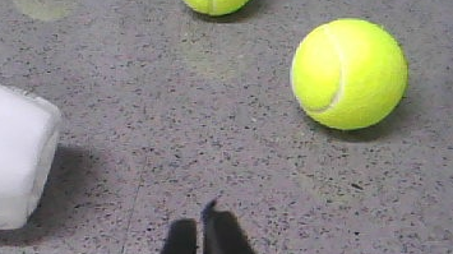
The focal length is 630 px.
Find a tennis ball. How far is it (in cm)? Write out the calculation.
Location: (347, 70)
Endpoints: (291, 74), (406, 74)
Size in the image = 406 - 291 = 115 px
True size ≈ 6.5 cm
Depth = focal length · true size / size in the image = 630 · 6.5 / 115 = 35.6 cm
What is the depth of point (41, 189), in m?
0.324
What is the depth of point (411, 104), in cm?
40.4
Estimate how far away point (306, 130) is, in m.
0.388
